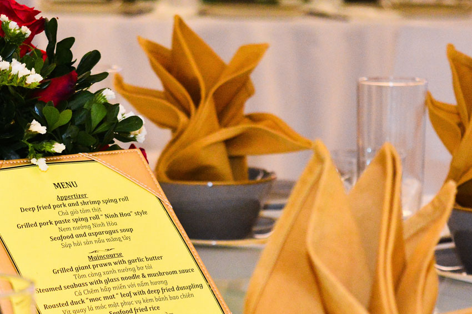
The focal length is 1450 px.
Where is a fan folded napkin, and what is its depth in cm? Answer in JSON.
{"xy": [206, 110], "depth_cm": 143.5}
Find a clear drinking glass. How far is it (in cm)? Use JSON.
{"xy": [395, 128], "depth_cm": 141.3}
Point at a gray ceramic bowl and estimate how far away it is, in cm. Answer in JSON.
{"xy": [220, 204], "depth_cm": 141.6}
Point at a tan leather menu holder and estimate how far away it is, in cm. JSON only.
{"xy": [94, 271], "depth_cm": 110.9}
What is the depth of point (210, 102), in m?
1.442
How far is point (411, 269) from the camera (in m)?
0.871
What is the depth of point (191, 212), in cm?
142.4
